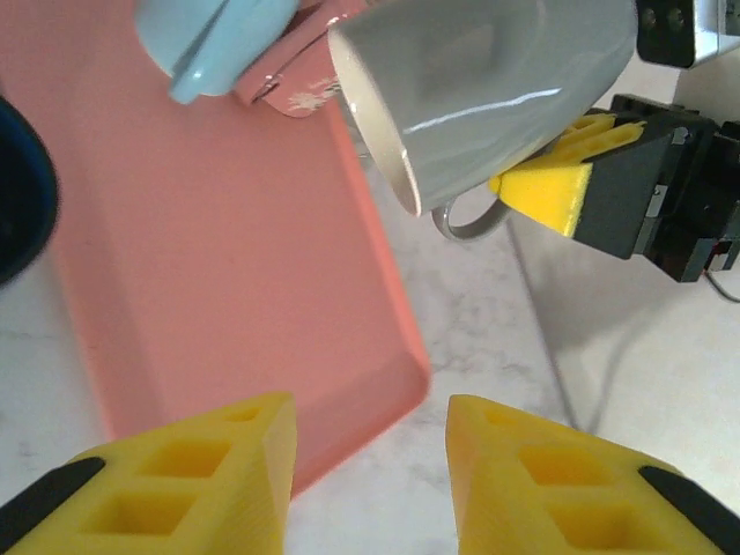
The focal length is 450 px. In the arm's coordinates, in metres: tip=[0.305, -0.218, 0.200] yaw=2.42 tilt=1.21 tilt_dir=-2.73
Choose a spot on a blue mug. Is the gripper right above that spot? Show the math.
Blue mug: pixel (214, 35)
Going straight down, the gripper lands at: (75, 466)
Error right in the picture: about -0.015 m, after correcting for the viewing angle (in raw pixels, the point is right of the landing spot)
Error up in the picture: about 0.232 m
Picture right, in the arm's axes = (cos(yaw), sin(yaw)) = (cos(2.42), sin(2.42)) = (-0.751, 0.661)
Picture up, in the arm's axes = (-sin(yaw), cos(yaw)) = (-0.661, -0.751)
Move = error right * picture right + error up * picture up = -0.015 * (-0.751, 0.661) + 0.232 * (-0.661, -0.751) = (-0.142, -0.184) m
Target = tip + move = (0.305, -0.218) + (-0.142, -0.184) = (0.163, -0.402) m
Distance to move = sqrt((-0.142)^2 + (-0.184)^2) = 0.232 m
Lined up (within 0.02 m)? 0.232 >= 0.02, so no
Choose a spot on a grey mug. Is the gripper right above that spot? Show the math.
Grey mug: pixel (486, 81)
Going straight down, the gripper lands at: (75, 466)
Error right in the picture: about 0.028 m
Error up in the picture: about 0.112 m
Picture right, in the arm's axes = (cos(yaw), sin(yaw)) = (cos(2.42), sin(2.42)) = (-0.751, 0.661)
Picture up, in the arm's axes = (-sin(yaw), cos(yaw)) = (-0.661, -0.751)
Move = error right * picture right + error up * picture up = 0.028 * (-0.751, 0.661) + 0.112 * (-0.661, -0.751) = (-0.095, -0.066) m
Target = tip + move = (0.305, -0.218) + (-0.095, -0.066) = (0.210, -0.284) m
Distance to move = sqrt((-0.095)^2 + (-0.066)^2) = 0.116 m
Lined up (within 0.02 m)? 0.116 >= 0.02, so no
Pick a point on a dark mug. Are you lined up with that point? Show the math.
Dark mug: pixel (17, 191)
Going straight down, the gripper lands at: (75, 466)
Error right in the picture: about -0.066 m
Error up in the picture: about 0.091 m
Picture right, in the arm's axes = (cos(yaw), sin(yaw)) = (cos(2.42), sin(2.42)) = (-0.751, 0.661)
Picture up, in the arm's axes = (-sin(yaw), cos(yaw)) = (-0.661, -0.751)
Move = error right * picture right + error up * picture up = -0.066 * (-0.751, 0.661) + 0.091 * (-0.661, -0.751) = (-0.011, -0.112) m
Target = tip + move = (0.305, -0.218) + (-0.011, -0.112) = (0.294, -0.330) m
Distance to move = sqrt((-0.011)^2 + (-0.112)^2) = 0.113 m
Lined up (within 0.02 m)? 0.113 >= 0.02, so no
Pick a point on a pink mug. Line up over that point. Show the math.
Pink mug: pixel (303, 84)
Going straight down, the gripper lands at: (75, 466)
Error right in the picture: about 0.067 m
Error up in the picture: about 0.284 m
Picture right, in the arm's axes = (cos(yaw), sin(yaw)) = (cos(2.42), sin(2.42)) = (-0.751, 0.661)
Picture up, in the arm's axes = (-sin(yaw), cos(yaw)) = (-0.661, -0.751)
Move = error right * picture right + error up * picture up = 0.067 * (-0.751, 0.661) + 0.284 * (-0.661, -0.751) = (-0.238, -0.169) m
Target = tip + move = (0.305, -0.218) + (-0.238, -0.169) = (0.067, -0.387) m
Distance to move = sqrt((-0.238)^2 + (-0.169)^2) = 0.292 m
Already lined up (within 0.02 m)? 0.292 >= 0.02, so no
